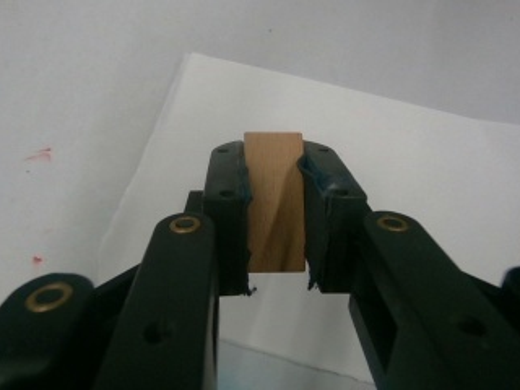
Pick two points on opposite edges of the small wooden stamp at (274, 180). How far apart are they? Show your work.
Real size ≈ 4.0 cm
Edges: (273, 131), (276, 271)
Size in pixels = √((276 - 273)² + (271 - 131)²) = 140 px
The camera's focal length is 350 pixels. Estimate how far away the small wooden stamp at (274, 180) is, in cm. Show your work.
Distance from the camera = focal length × real size / size in pixels = 350 × 4.0 / 140 = 10.0 cm
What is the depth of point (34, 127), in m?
0.150
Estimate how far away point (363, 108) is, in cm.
14.6
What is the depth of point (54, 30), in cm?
15.8
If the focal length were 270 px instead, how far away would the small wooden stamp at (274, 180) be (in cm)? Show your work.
Distance from the camera = focal length × real size / size in pixels = 270 × 4.0 / 140 = 7.7 cm
